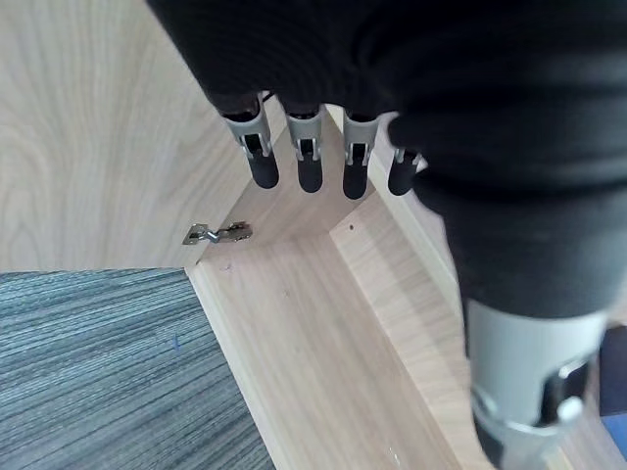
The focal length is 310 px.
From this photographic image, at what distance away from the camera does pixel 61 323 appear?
0.402m

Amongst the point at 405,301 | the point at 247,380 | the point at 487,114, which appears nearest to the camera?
the point at 487,114

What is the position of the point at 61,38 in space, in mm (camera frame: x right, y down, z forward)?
(-152, -126, 185)

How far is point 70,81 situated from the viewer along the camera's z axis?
8.16 inches

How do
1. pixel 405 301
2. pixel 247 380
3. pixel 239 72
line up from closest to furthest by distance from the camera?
pixel 239 72 → pixel 247 380 → pixel 405 301

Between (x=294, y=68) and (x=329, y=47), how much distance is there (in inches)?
0.43

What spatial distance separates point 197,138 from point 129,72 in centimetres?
7.5

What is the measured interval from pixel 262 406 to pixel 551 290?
46.4 centimetres

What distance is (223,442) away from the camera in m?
0.434

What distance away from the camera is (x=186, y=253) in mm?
465

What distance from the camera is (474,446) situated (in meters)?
0.534

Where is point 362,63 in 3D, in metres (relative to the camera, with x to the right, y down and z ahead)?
(0.008, -0.038, 0.063)

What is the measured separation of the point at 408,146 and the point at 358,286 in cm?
60.0

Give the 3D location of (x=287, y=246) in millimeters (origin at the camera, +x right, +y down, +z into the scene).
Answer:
(-64, -12, 603)

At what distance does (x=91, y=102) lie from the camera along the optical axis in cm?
22.4

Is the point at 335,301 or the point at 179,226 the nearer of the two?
the point at 179,226

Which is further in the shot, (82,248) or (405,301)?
(405,301)

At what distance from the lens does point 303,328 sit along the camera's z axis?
21.07 inches

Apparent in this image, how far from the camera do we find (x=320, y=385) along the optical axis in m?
0.504

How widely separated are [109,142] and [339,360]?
17.51 inches

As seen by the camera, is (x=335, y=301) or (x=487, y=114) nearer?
(x=487, y=114)

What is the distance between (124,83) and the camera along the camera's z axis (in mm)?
221

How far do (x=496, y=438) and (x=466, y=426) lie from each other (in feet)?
1.810
